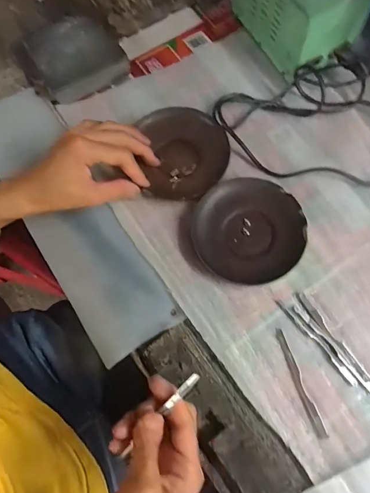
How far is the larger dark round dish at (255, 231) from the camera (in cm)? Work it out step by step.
Opposite edges: (189, 231), (307, 231)
Real span ≈ 12.2 cm
Span in pixels = 307 − 189 = 118 px
Focal length ≈ 360 px
Distance from the camera = focal length × real span / span in pixels = 360 × 12.2 / 118 = 37.2 cm
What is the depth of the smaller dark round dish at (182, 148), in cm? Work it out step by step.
Opposite edges: (136, 158), (230, 158)
Real span ≈ 10.6 cm
Span in pixels = 230 − 136 = 94 px
Distance from the camera = focal length × real span / span in pixels = 360 × 10.6 / 94 = 40.6 cm
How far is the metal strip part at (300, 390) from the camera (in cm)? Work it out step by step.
Opposite edges: (276, 329), (324, 438)
Real span ≈ 11.3 cm
Span in pixels = √((324 − 276)² + (438 − 329)²) = 119 px
Distance from the camera = focal length × real span / span in pixels = 360 × 11.3 / 119 = 34.2 cm
